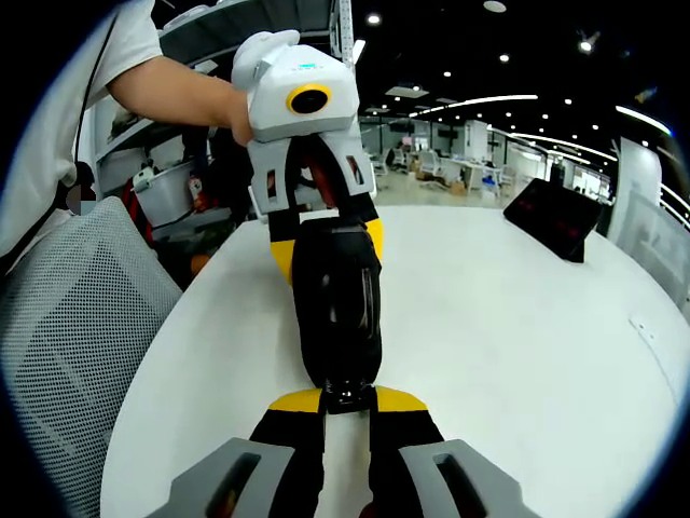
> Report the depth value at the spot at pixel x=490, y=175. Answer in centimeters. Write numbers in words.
three hundred seventy-six centimetres
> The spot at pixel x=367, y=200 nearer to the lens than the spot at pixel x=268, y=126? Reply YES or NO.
NO
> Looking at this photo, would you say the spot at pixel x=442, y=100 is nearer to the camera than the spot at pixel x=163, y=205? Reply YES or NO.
NO
